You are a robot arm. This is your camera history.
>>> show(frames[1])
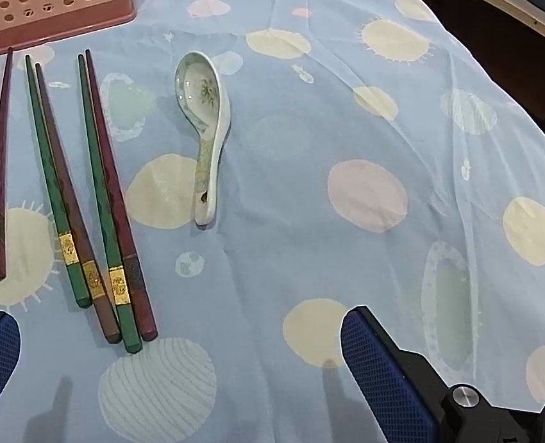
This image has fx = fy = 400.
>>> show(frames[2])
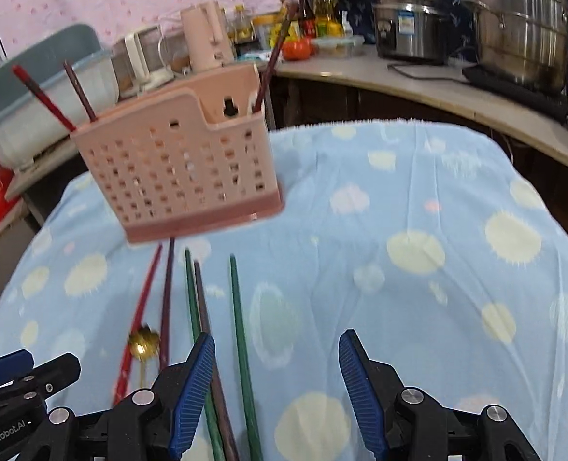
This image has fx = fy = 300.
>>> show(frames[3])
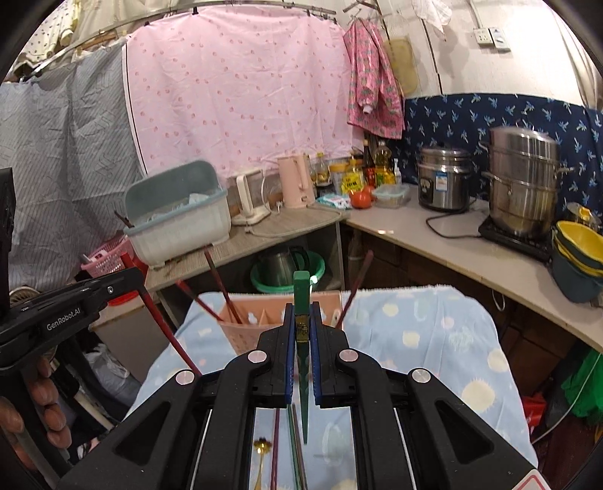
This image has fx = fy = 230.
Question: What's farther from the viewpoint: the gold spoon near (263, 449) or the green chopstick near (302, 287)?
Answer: the gold spoon

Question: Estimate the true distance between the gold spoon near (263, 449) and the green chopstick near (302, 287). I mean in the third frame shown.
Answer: 0.318m

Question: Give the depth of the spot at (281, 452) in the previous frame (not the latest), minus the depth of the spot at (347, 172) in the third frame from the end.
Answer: -0.081m

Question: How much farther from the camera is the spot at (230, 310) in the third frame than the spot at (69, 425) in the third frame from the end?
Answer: 0.242m

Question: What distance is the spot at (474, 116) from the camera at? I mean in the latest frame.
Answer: 0.693m

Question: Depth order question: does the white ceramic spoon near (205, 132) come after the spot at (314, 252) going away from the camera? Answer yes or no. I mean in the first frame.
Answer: yes

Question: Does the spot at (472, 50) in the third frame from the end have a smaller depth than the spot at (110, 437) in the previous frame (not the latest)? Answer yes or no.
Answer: no

